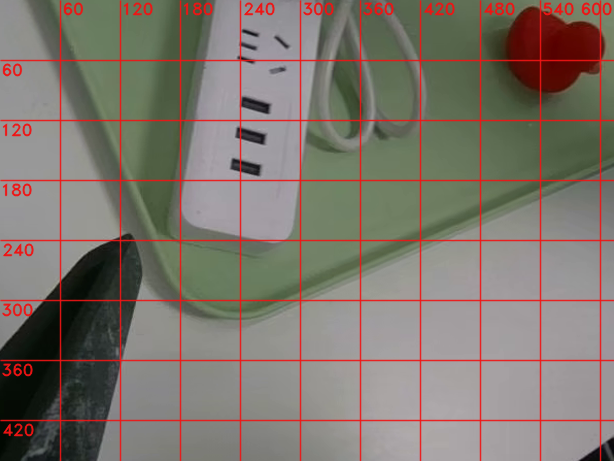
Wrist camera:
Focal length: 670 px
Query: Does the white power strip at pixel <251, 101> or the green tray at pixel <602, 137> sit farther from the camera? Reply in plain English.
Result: As for the white power strip at pixel <251, 101> and the green tray at pixel <602, 137>, the farther away is the green tray.
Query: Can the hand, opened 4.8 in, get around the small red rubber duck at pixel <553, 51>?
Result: yes
